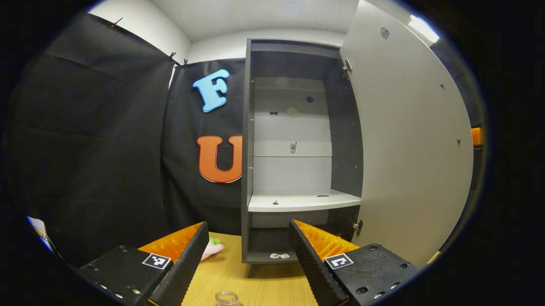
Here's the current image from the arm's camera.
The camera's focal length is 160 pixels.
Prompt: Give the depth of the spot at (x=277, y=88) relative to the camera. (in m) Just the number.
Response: 0.690

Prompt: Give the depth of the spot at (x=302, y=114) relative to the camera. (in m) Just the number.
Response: 0.684

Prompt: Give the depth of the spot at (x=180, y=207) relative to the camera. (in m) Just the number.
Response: 0.831

